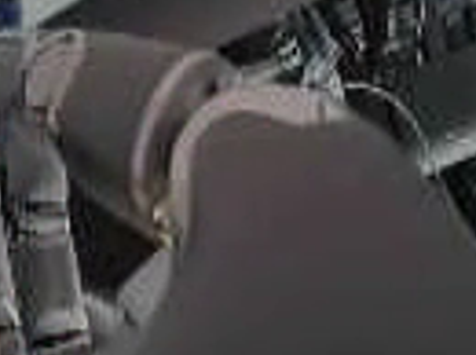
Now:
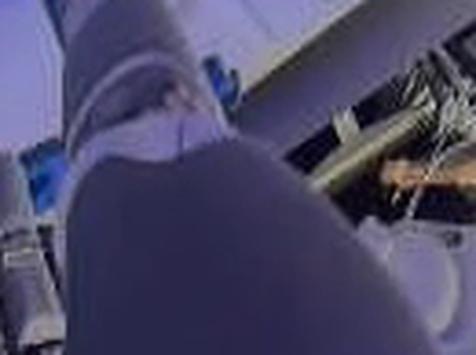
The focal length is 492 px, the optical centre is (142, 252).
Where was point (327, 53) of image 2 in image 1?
out of view
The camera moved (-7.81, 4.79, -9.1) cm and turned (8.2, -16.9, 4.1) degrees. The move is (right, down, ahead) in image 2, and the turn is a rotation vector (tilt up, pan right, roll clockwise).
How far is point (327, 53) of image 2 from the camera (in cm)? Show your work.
Match in image 1: out of view, so can't triangulate
Depth ≈ 39.9 cm
